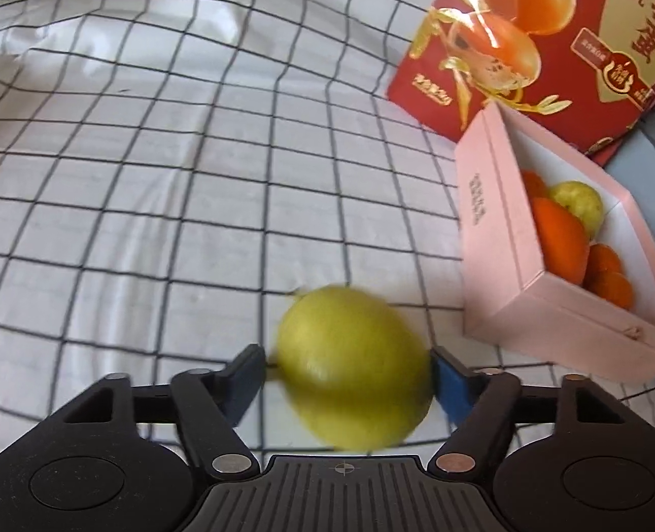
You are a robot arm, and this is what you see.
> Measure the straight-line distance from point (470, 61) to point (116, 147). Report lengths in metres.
0.287 metres
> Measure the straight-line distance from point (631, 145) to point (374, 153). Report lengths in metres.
0.318 metres
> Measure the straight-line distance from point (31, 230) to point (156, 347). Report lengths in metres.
0.101 metres
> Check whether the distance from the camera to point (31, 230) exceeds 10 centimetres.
Yes
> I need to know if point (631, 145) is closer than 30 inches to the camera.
Yes
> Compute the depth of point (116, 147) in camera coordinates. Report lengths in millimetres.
209 millimetres
